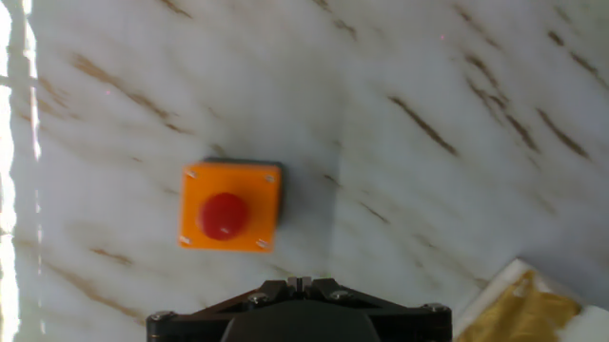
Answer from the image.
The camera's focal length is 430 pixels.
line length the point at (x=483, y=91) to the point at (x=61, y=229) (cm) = 43.1
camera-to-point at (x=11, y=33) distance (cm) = 39.9
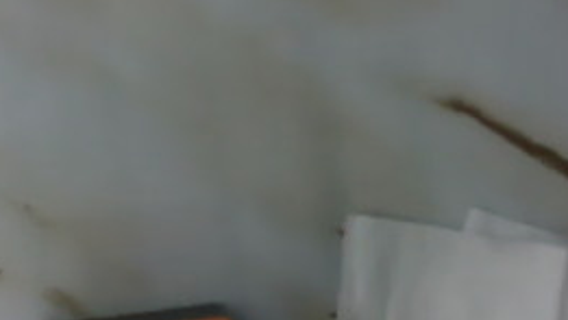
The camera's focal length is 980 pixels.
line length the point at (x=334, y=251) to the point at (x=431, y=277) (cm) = 4.1
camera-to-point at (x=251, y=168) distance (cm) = 39.7
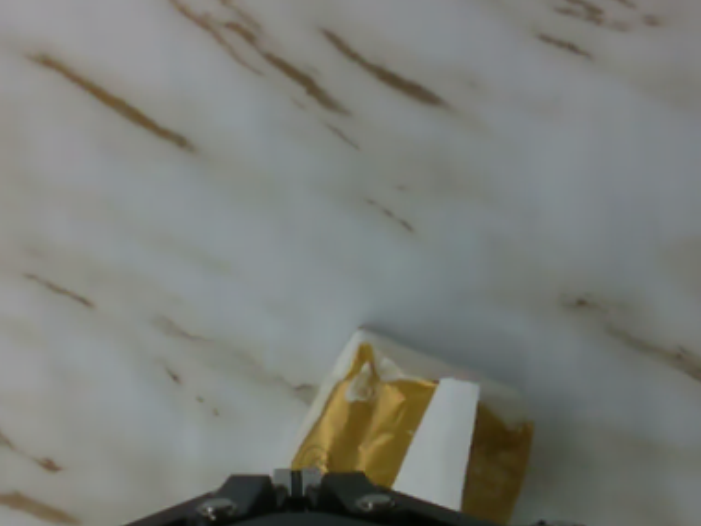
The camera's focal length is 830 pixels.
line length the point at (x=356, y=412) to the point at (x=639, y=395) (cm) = 14.3
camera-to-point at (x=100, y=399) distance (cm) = 41.2
